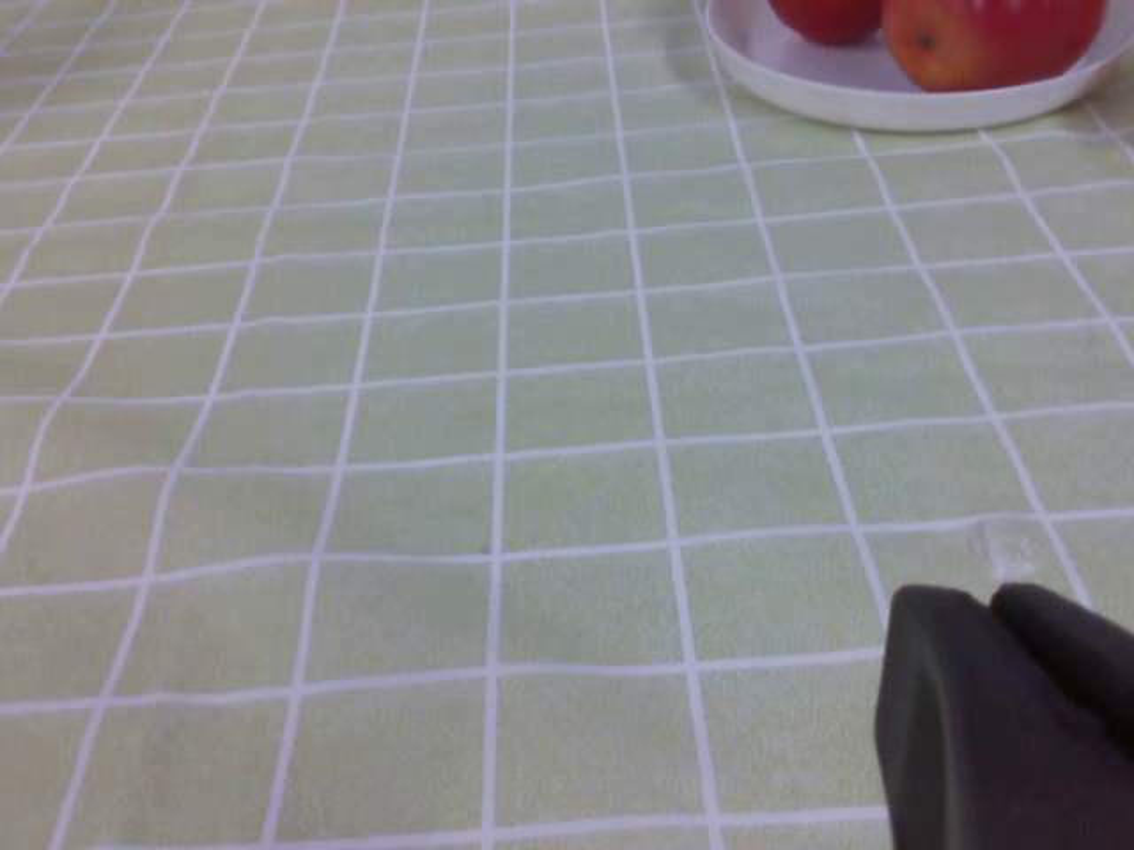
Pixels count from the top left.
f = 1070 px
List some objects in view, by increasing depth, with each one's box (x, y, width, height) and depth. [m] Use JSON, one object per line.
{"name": "red apple", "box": [882, 0, 225, 92], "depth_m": 0.412}
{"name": "white plate", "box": [705, 0, 429, 131], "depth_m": 0.461}

